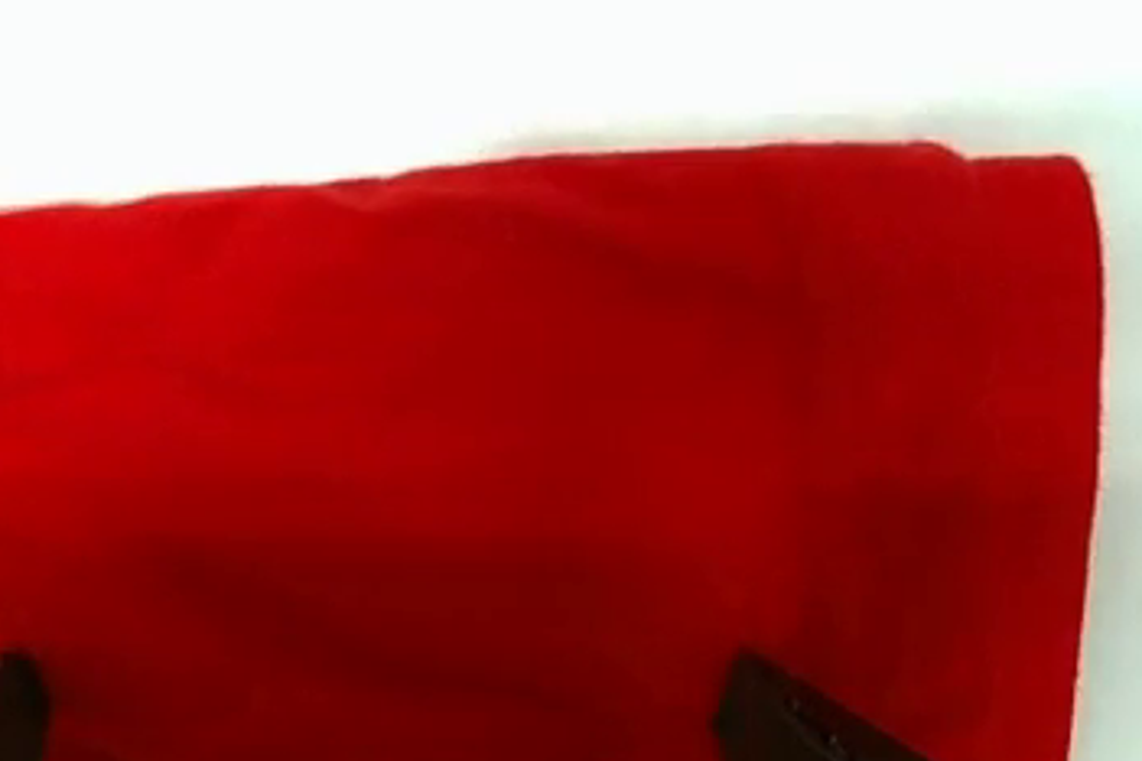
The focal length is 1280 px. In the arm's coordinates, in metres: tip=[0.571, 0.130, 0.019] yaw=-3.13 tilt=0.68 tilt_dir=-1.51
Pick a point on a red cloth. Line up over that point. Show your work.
Red cloth: at (385, 505)
Spot straight below the gripper: (379, 691)
Offset right in the image: about 0.001 m
Offset up in the image: about 0.023 m
Image right, in the arm's axes = (cos(yaw), sin(yaw)) = (cos(-3.13), sin(-3.13)) = (-1.000, -0.012)
Image up, in the arm's axes = (-sin(yaw), cos(yaw)) = (0.012, -1.000)
Move = offset right * image right + offset up * image up = 0.001 * (-1.000, -0.012) + 0.023 * (0.012, -1.000) = (-0.001, -0.023) m
Target = tip + move = (0.571, 0.130) + (-0.001, -0.023) = (0.570, 0.107) m
Length of the move = sqrt((-0.001)^2 + (-0.023)^2) = 0.023 m
Lined up before moving (within 0.02 m)? 0.023 >= 0.02, so no
